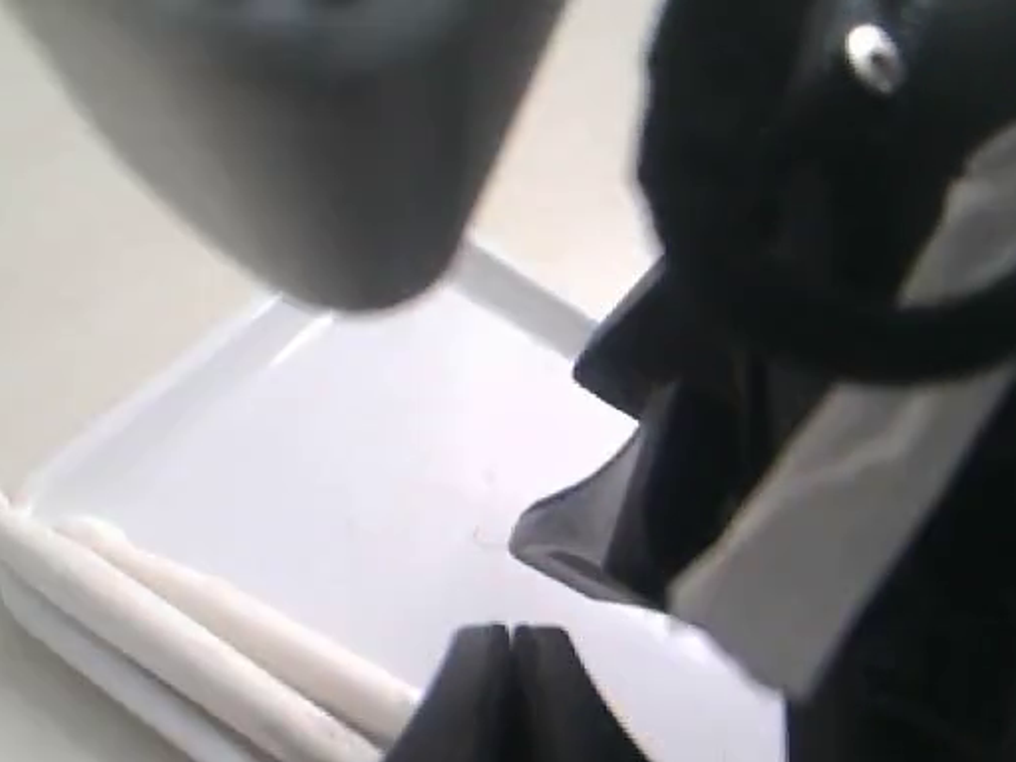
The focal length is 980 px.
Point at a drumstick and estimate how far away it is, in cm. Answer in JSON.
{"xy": [348, 685], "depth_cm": 26.2}
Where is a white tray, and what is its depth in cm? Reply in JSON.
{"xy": [342, 466], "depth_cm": 30.6}
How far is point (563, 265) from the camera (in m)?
0.406
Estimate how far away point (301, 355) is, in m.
0.328
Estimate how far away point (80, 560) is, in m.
0.263
